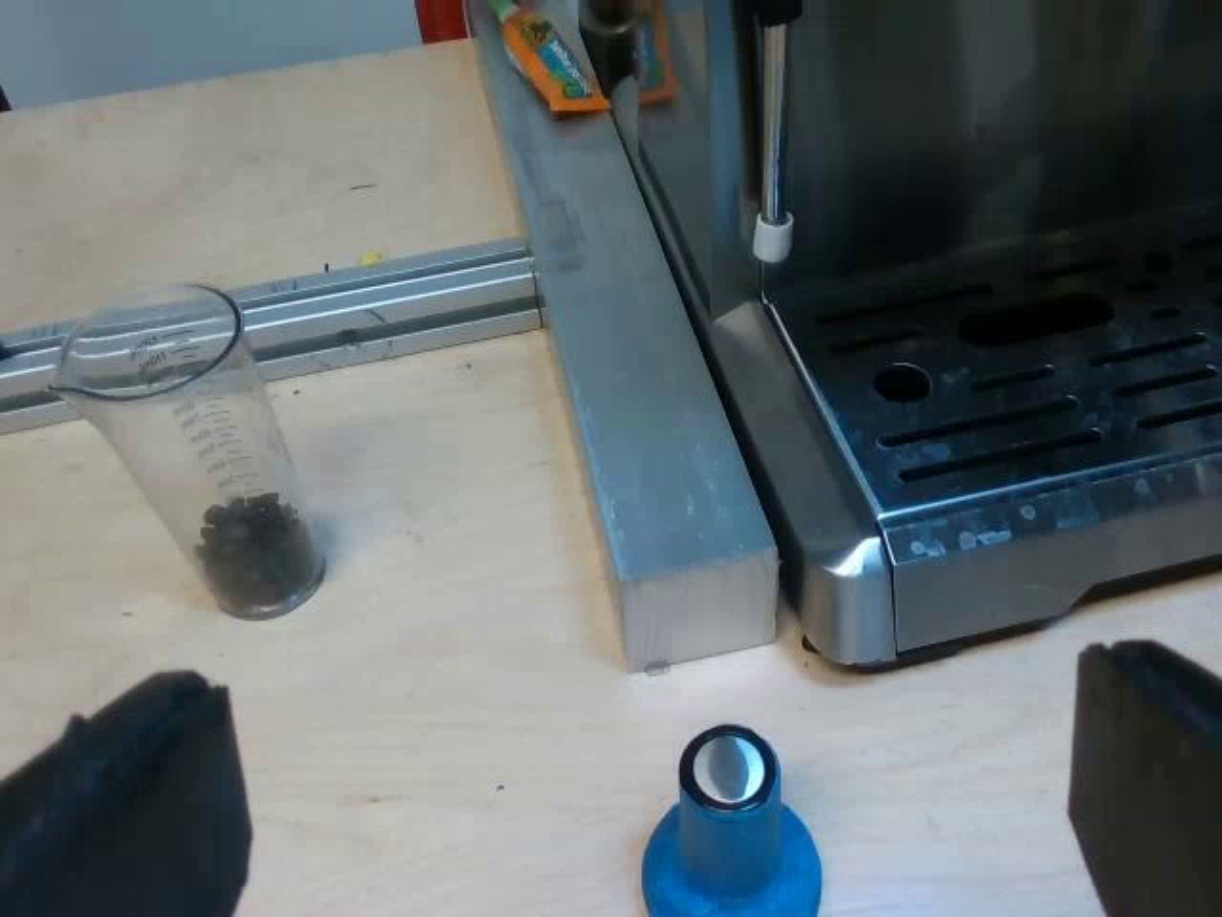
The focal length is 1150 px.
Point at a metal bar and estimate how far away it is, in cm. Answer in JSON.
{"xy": [405, 306], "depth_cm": 48.4}
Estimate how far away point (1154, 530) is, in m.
0.36
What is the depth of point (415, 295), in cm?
48.3
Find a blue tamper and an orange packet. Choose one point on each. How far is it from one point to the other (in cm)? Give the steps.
Blue tamper: at (732, 851), depth ~ 28.9 cm
Orange packet: at (541, 56), depth ~ 54.2 cm
Difference across the image ~ 29.8 cm
Depth difference = 54.2 - 28.9 = 25.3 cm
Total distance = sqrt(difference across the image**2 + depth difference**2) = sqrt(29.8**2 + 25.3**2) = 39.1 cm
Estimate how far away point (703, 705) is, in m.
0.38
